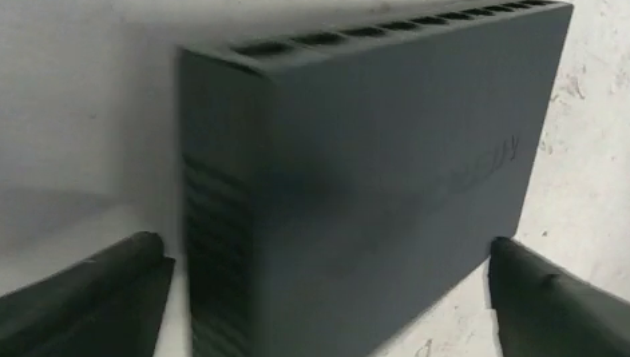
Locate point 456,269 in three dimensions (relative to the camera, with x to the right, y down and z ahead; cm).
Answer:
(5.4, 3.5, 21.7)

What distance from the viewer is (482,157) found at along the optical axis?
7.69 inches

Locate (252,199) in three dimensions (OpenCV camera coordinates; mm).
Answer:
(-13, 4, 122)

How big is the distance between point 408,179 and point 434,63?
0.034 meters

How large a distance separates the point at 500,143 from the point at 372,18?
64mm

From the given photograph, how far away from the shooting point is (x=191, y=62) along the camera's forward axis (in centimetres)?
12.2

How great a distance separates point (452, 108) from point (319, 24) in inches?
1.94

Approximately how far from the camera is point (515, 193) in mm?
238

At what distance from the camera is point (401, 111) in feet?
0.480

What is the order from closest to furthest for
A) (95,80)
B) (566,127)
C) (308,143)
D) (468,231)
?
(308,143) → (95,80) → (468,231) → (566,127)

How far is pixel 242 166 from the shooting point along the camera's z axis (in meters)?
0.121

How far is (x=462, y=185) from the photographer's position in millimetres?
192

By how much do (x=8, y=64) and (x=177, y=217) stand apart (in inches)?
2.54

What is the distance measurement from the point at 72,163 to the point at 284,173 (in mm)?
67

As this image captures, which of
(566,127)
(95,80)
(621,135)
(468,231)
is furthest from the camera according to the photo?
(621,135)

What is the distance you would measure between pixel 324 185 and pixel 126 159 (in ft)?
0.205

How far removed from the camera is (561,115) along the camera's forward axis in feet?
0.911

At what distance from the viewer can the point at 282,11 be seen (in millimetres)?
172

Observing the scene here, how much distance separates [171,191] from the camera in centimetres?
17.6

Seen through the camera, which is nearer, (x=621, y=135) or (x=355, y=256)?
(x=355, y=256)

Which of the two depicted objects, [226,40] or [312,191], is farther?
[226,40]

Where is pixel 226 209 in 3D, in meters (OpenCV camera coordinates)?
(-0.019, 0.007, 0.128)

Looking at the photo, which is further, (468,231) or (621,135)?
(621,135)
